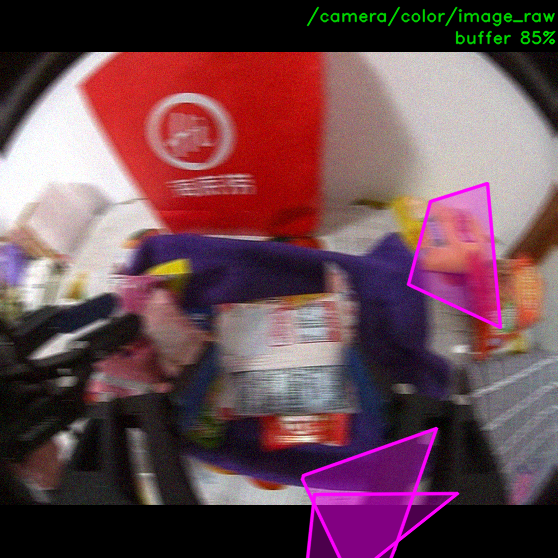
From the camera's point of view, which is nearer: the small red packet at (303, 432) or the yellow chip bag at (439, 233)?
the small red packet
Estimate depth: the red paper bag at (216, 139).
14.3 centimeters
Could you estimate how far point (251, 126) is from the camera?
13.1 centimeters
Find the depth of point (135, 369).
14.7 centimeters
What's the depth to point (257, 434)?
15.3 centimeters
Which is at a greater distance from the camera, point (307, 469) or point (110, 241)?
point (110, 241)
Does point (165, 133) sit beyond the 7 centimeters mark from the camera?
yes
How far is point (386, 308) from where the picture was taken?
19.3 centimeters
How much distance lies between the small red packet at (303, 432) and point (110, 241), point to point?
43.0 centimeters
